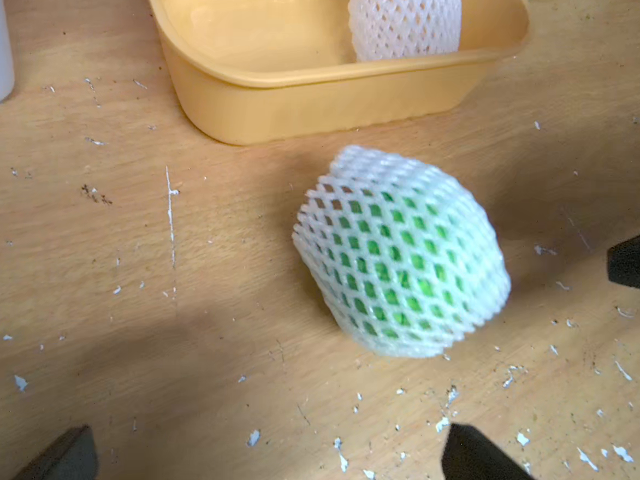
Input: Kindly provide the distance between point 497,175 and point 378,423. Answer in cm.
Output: 18.9
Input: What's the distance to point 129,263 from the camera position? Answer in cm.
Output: 17.7
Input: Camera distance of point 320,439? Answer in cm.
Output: 17.8
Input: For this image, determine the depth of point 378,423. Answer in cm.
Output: 19.0
